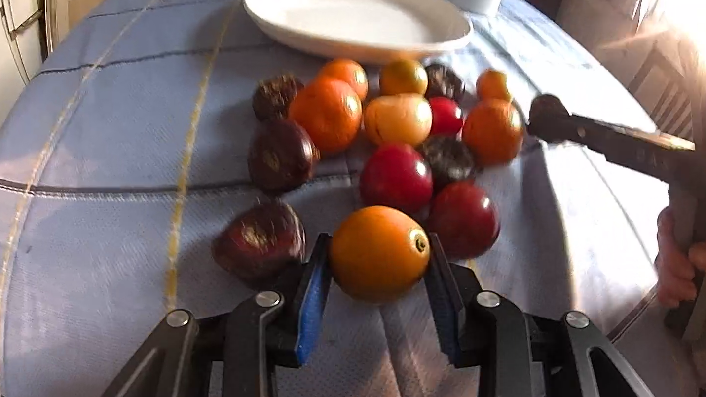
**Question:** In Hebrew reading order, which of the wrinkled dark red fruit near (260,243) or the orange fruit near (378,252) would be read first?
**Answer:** The orange fruit.

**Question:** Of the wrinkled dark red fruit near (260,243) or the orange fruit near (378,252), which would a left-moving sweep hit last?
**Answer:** The wrinkled dark red fruit.

